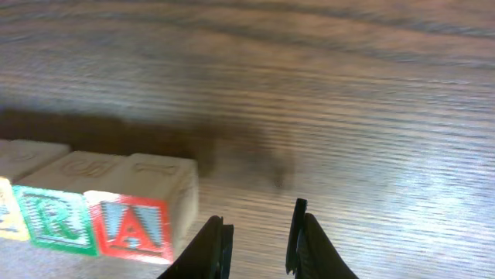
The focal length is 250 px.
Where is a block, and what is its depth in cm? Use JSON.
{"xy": [143, 206], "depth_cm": 8.7}
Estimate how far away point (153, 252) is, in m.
0.09
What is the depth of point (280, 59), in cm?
8.9
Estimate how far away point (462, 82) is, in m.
0.08
